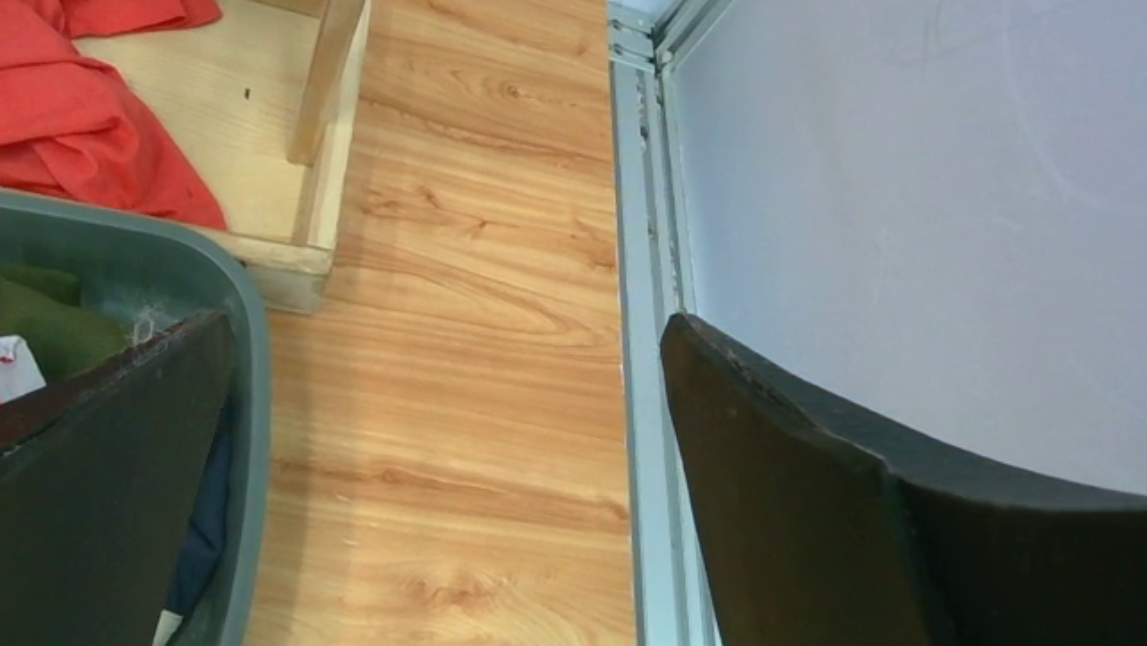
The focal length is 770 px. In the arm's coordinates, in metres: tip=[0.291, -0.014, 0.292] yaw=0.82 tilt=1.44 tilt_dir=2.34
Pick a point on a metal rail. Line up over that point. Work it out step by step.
Metal rail: at (637, 255)
Going straight down, the gripper lands at: (263, 559)
Gap right in the image ≈ 0.241 m
Gap up in the image ≈ 0.229 m
Image right, in the arm's axes = (cos(yaw), sin(yaw)) = (cos(0.82), sin(0.82)) = (0.682, 0.731)
Image up, in the arm's axes = (-sin(yaw), cos(yaw)) = (-0.731, 0.682)
Move = gap right · image right + gap up · image up = 0.241 · (0.682, 0.731) + 0.229 · (-0.731, 0.682) = (-0.003, 0.332) m
Goal = tip + move = (0.291, -0.014) + (-0.003, 0.332) = (0.288, 0.318) m
Distance to move = √((-0.003)² + 0.332²) = 0.332 m
Lined up already (within 0.02 m)? 0.332 ≥ 0.02, so no
